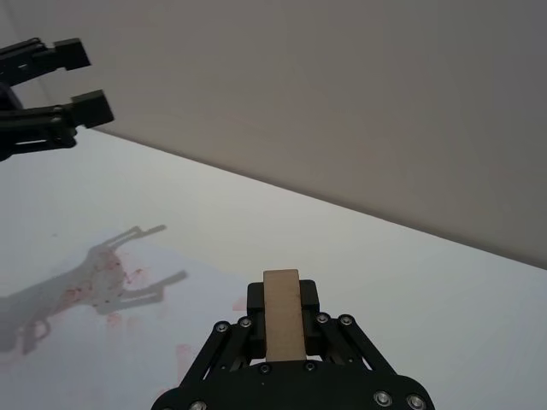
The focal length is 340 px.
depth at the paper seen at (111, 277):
0.35 meters
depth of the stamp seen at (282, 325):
0.15 meters
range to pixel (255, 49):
0.36 meters
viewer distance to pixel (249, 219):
0.40 meters
